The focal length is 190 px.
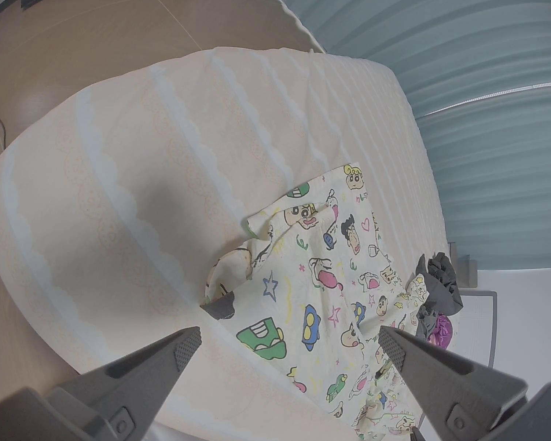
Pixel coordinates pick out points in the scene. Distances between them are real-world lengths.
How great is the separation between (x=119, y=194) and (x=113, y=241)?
3.3cm

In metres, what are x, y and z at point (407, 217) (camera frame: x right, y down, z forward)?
(0.377, -0.016, 0.476)

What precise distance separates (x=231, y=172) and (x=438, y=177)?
164.0 centimetres

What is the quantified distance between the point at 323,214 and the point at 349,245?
3.98 inches

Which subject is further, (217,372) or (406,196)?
(406,196)

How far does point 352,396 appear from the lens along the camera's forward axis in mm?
216

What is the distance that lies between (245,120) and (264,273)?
15.9 cm

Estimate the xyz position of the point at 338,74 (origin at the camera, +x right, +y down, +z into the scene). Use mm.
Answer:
(137, -337, 362)

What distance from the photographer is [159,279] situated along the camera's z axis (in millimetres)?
123

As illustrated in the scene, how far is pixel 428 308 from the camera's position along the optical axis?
1.592 feet

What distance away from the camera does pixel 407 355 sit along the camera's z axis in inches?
2.25

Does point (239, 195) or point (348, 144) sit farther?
point (348, 144)

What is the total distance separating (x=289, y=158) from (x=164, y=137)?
137mm

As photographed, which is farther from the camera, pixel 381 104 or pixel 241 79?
pixel 381 104

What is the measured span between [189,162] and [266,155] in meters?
0.084

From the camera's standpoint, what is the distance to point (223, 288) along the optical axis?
136 mm

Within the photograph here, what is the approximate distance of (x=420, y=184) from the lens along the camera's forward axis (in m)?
0.657

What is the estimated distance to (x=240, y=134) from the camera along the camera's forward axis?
187 mm

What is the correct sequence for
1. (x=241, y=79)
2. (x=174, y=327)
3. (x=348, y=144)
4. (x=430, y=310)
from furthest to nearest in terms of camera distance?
1. (x=430, y=310)
2. (x=348, y=144)
3. (x=241, y=79)
4. (x=174, y=327)

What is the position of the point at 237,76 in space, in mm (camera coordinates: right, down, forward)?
(-47, -171, 197)

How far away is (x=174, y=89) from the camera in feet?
0.493

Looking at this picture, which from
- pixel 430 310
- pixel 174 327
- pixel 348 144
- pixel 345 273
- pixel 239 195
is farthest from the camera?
pixel 430 310

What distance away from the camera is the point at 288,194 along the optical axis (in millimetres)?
207
